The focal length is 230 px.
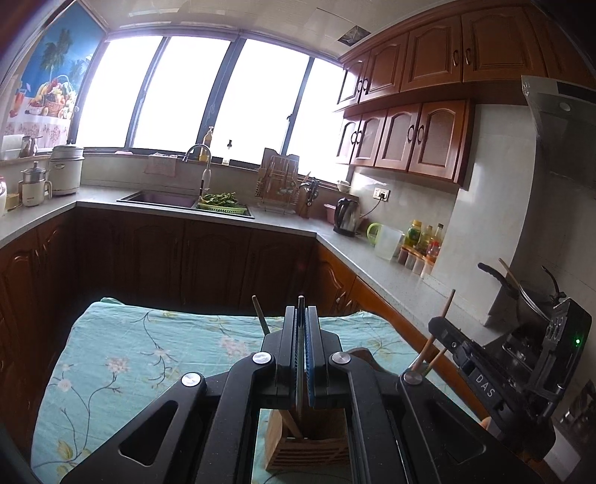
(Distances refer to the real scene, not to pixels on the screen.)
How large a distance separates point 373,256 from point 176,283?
1.050 m

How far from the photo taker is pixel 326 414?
0.633ft

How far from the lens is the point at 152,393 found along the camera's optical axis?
247 mm

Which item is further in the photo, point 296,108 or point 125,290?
point 296,108

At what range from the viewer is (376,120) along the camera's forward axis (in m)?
1.350

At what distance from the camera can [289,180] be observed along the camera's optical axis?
158.5 cm

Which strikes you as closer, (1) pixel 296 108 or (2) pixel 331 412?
(2) pixel 331 412

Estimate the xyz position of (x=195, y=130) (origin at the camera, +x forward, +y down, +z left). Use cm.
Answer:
(145.4, -95.1, 78.9)

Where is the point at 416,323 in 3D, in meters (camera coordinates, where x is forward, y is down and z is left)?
(0.611, 0.199, -0.346)

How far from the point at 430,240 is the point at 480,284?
506 millimetres

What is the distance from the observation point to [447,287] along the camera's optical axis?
864mm

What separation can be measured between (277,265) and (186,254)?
1.617 feet

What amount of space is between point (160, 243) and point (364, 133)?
4.938 ft

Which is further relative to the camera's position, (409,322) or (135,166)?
(135,166)

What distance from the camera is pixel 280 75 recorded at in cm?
149.1

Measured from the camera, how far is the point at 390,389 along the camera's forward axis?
65mm

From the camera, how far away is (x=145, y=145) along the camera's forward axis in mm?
1364

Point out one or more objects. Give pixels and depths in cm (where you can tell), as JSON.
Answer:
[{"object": "wok", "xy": [536, 298]}, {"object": "sink", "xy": [160, 199]}, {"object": "wooden utensil holder", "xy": [309, 445], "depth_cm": 16.0}, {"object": "clear jug", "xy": [387, 242]}, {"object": "dark stick", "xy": [261, 317]}, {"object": "kettle", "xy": [346, 218], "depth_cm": 145.1}]
